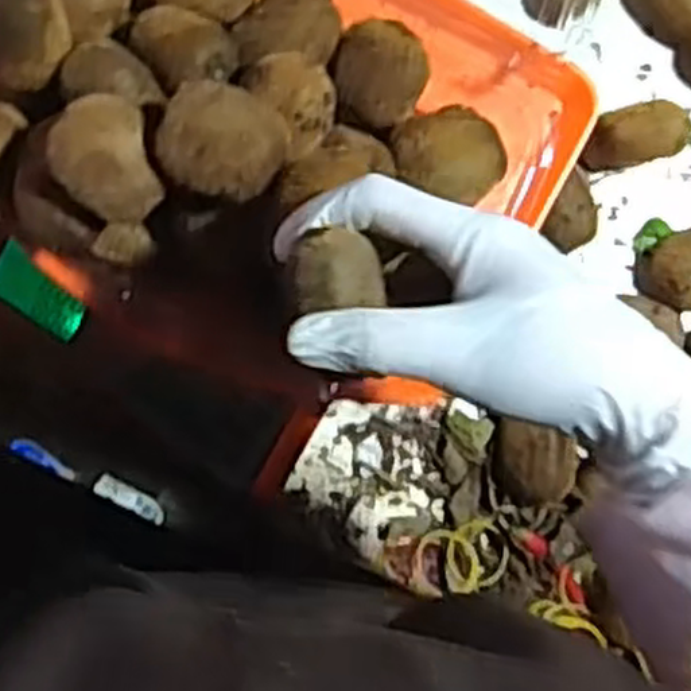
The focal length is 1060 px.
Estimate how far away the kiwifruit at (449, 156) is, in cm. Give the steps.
Edge pixels: (391, 155), (507, 156)
Physical span ~ 5.3 cm
Apparent span = sqrt((507 - 391)**2 + (156 - 155)**2) = 116 px
Depth = focal length * physical span / apparent span = 1060 * 5.3 / 116 = 48.4 cm
